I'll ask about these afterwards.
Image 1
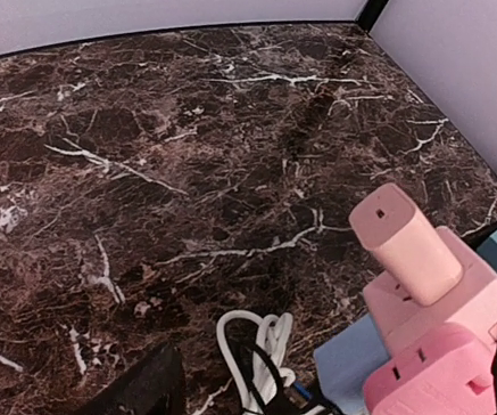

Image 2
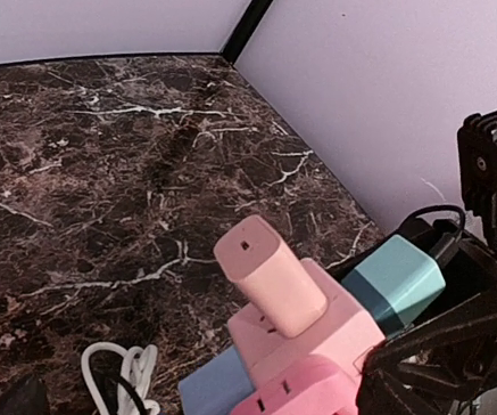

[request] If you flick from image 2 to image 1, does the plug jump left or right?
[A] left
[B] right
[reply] B
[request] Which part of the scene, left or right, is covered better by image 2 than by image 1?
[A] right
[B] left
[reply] A
